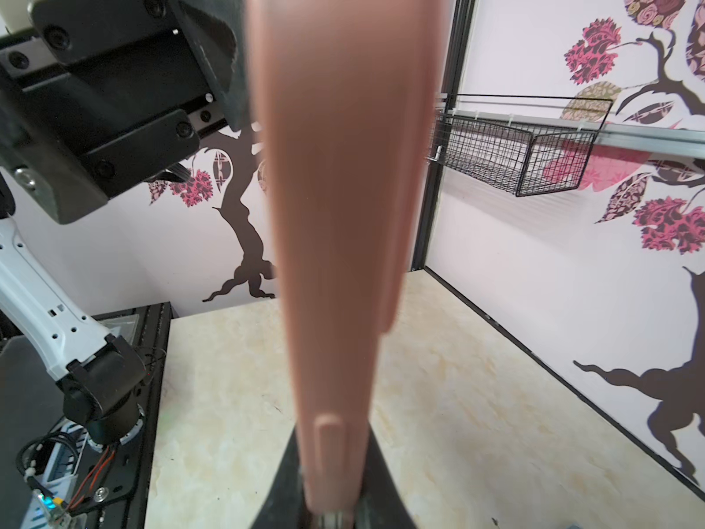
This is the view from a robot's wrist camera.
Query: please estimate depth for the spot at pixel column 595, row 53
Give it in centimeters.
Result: 51.3 centimeters
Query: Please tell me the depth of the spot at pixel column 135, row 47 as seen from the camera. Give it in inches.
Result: 4.7 inches
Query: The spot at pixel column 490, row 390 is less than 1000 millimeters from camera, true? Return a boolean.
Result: True
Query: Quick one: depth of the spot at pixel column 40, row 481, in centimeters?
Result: 37.5 centimeters
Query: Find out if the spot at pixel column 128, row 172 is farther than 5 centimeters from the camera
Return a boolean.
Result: True
